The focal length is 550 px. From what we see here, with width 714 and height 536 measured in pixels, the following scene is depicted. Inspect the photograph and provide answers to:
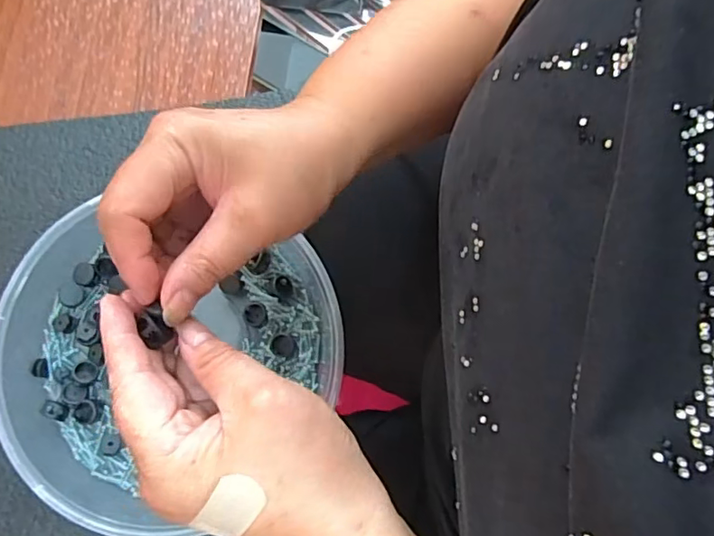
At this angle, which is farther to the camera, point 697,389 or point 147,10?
point 147,10

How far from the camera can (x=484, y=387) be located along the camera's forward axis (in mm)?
178

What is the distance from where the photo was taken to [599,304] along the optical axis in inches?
5.43

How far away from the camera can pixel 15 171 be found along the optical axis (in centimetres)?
42.7

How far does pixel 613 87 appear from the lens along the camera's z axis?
16.3cm

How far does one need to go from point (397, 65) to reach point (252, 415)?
17.1 cm

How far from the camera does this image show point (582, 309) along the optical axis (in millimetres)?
154

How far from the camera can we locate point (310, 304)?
38.3 centimetres

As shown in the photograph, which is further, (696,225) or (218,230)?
(218,230)

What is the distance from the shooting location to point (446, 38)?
0.271m

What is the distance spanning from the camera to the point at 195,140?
21.9 cm

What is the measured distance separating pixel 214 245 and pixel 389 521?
0.129m

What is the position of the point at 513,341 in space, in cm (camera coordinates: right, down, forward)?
(4.7, 2.2, 17.0)

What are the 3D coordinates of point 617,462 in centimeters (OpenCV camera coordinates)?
(5.9, 4.4, 12.7)

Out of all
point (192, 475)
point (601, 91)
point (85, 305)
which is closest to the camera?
point (601, 91)

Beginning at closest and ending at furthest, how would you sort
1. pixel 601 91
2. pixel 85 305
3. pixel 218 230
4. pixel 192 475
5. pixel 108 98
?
pixel 601 91
pixel 192 475
pixel 218 230
pixel 85 305
pixel 108 98

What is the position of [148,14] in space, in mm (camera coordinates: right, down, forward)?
(-178, -216, 462)

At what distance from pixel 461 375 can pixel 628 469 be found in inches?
2.66

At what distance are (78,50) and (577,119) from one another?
1.452 ft

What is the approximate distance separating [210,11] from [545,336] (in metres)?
0.426

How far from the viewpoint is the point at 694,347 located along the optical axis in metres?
0.134

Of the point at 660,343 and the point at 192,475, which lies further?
the point at 192,475

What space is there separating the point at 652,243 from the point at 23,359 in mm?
396
